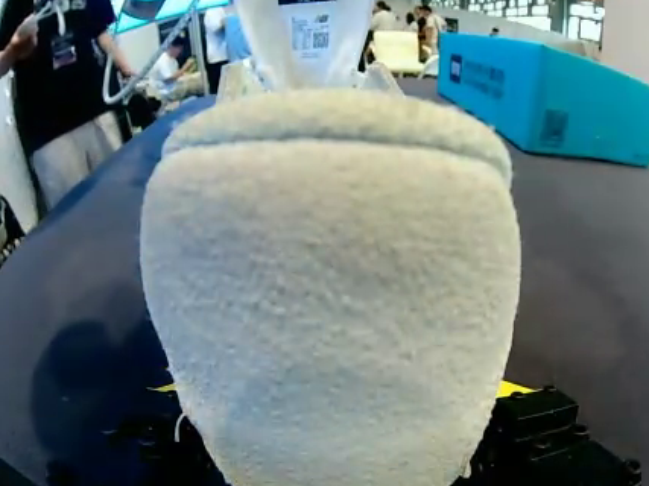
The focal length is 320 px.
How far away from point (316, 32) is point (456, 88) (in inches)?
18.30

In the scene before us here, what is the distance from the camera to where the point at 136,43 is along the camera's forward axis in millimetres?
2866

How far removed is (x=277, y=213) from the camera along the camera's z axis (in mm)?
46

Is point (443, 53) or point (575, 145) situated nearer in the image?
point (575, 145)

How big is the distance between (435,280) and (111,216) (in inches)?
13.20

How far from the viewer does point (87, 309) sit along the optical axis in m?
0.176

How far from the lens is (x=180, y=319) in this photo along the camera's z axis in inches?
2.06

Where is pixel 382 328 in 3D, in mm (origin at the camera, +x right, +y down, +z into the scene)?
(9, 13, 47)

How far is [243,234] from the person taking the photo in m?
0.047

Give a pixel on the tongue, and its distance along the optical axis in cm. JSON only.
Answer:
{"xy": [303, 18], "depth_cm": 14.2}

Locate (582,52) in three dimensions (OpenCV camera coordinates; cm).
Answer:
(473.3, -371.1, 370.4)

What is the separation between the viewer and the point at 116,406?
12.0 cm

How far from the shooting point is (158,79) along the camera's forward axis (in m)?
3.237

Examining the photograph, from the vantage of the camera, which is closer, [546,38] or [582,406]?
[582,406]

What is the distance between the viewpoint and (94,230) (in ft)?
0.863

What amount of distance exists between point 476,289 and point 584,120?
42.6 centimetres

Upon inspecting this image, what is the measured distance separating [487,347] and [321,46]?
162 mm

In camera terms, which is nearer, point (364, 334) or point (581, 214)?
point (364, 334)
